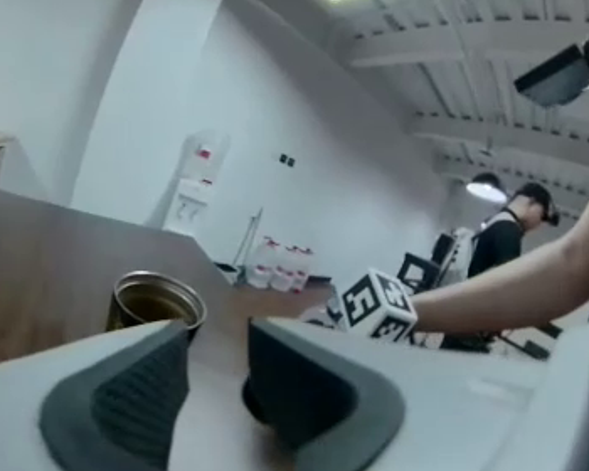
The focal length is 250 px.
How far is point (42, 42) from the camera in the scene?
0.76m

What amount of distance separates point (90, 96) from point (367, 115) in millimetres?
2951

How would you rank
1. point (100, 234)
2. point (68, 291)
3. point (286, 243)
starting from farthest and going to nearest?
point (286, 243) > point (100, 234) > point (68, 291)

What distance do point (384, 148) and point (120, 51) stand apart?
3.30m

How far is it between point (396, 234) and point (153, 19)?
453.0 cm

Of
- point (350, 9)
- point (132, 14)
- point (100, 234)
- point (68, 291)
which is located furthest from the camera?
point (350, 9)

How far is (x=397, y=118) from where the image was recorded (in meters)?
3.42

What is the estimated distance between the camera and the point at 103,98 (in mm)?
1084

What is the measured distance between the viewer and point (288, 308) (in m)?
2.45

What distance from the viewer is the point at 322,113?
2.51 m

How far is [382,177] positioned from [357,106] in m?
1.16

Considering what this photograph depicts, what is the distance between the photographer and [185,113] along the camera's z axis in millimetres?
1638

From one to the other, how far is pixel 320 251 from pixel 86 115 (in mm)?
2921

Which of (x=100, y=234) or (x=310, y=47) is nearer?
(x=100, y=234)

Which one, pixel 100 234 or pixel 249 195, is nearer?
pixel 100 234

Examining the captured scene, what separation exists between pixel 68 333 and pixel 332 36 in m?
2.93

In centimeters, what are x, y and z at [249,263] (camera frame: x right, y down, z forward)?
(-43.0, 28.2, 252.8)

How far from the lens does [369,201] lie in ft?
11.89

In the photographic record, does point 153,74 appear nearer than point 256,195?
Yes

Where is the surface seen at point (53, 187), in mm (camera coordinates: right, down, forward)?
(-1625, -287, 1189)

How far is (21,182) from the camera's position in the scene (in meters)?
1.02

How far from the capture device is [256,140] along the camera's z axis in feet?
7.03

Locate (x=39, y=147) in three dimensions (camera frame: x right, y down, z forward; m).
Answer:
(-1.624, -0.548, 1.023)
